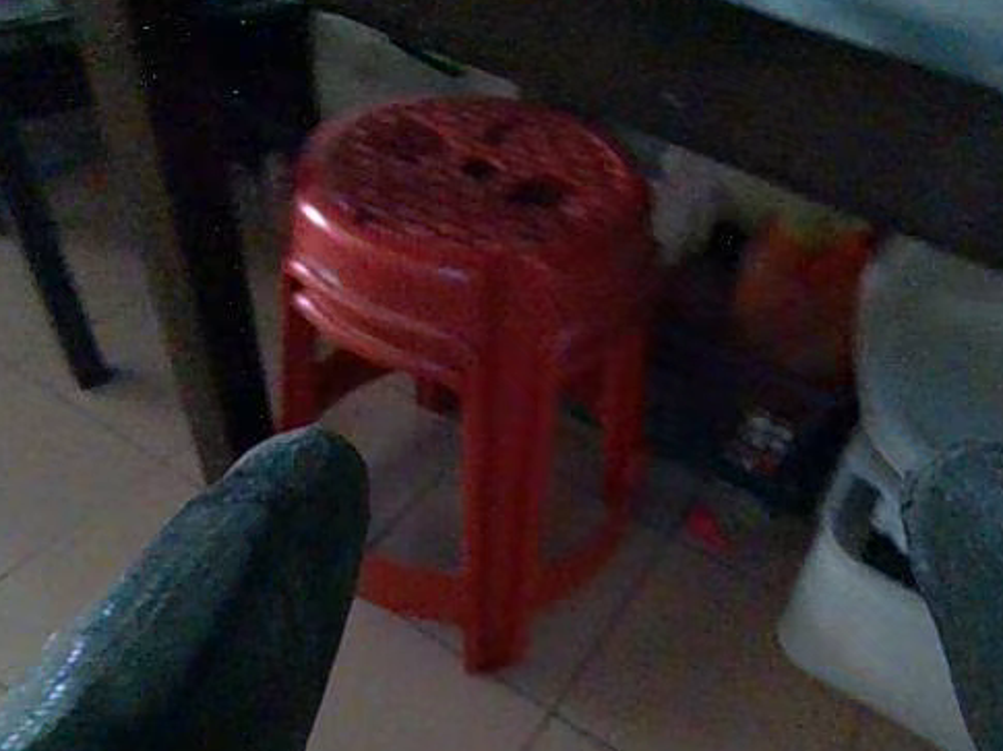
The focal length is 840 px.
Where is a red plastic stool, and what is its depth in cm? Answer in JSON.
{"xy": [472, 243], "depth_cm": 59.6}
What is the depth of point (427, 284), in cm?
60.2
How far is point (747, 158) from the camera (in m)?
0.354
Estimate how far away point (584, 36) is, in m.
0.361
